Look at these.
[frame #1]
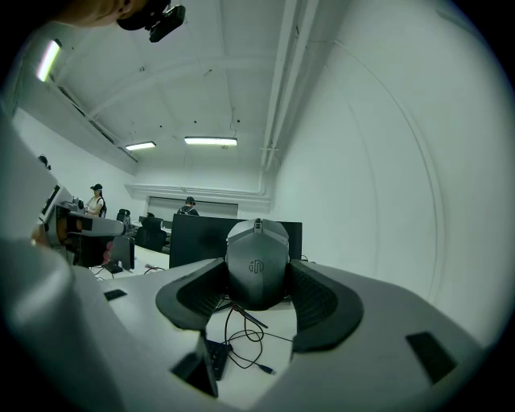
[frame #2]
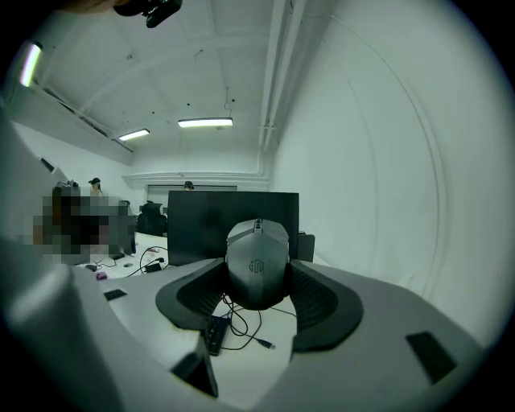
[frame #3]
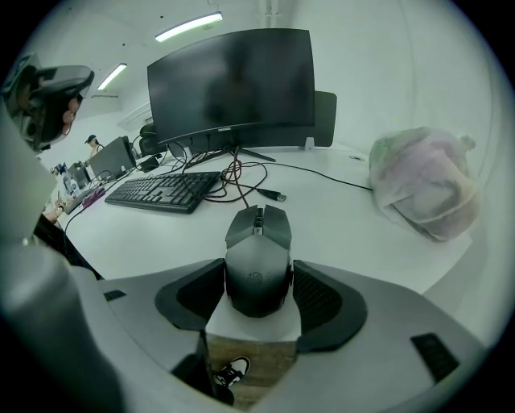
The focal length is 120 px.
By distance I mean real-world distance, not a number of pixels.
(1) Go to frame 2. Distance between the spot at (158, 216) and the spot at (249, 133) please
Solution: about 295.9 cm
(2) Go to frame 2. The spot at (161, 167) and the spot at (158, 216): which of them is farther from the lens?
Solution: the spot at (161, 167)
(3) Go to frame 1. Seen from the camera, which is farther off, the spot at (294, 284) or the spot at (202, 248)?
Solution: the spot at (202, 248)
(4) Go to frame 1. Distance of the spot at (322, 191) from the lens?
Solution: about 102.4 cm
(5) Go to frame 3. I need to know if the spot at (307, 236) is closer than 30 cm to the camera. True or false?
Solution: true
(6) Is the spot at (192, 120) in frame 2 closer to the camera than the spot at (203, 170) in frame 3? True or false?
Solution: false
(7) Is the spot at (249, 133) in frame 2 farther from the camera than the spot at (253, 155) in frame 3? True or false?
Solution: true
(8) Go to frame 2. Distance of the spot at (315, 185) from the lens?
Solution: about 109.2 cm
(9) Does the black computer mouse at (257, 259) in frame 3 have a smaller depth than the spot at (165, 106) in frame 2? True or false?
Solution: true
